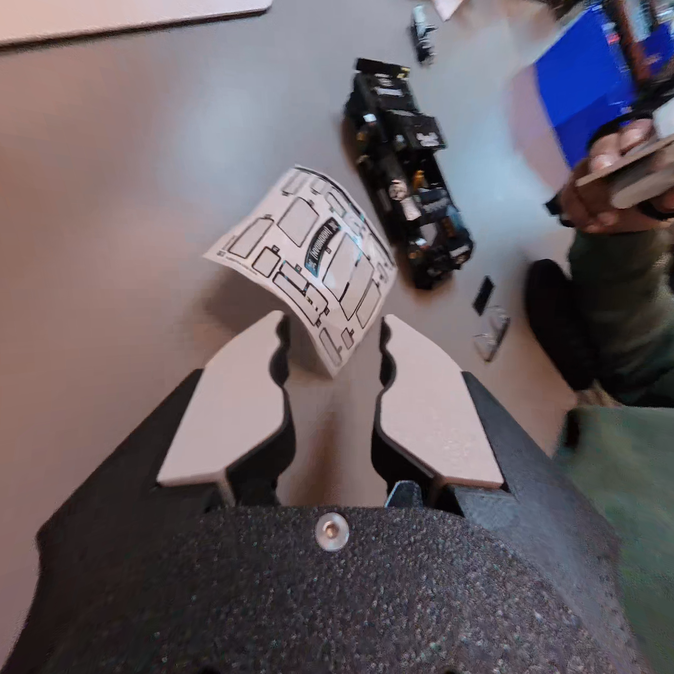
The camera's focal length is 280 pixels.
<question>Does the camera see the grey table at (x=120, y=153) at a greater distance than the partly built black lego car at (x=404, y=175)? Answer yes or no.</question>
<answer>no</answer>
<question>Does the camera see the white sticker sheet at (x=306, y=255) at a greater distance than the spot at pixel (x=411, y=140)? Answer yes or no.</question>
<answer>no</answer>
<question>Does the camera see the spot at pixel (x=67, y=97) at a greater distance than the spot at pixel (x=279, y=410)? Answer yes or no.</question>
<answer>yes</answer>
<question>Does the camera see the spot at pixel (x=673, y=524) at a greater distance than the spot at pixel (x=582, y=335)? Answer yes or no.</question>
<answer>no</answer>
<question>The spot at pixel (x=124, y=72) is how far from the camera (mm)?</question>
<answer>around 137 mm</answer>
<question>How far does the spot at pixel (x=135, y=389) lie from the point of view of this shot (mm)?</question>
<answer>around 121 mm</answer>
<question>Length of the straight line joining the spot at pixel (x=582, y=335) and the spot at pixel (x=67, y=97) (mm)?</question>
<answer>around 521 mm</answer>
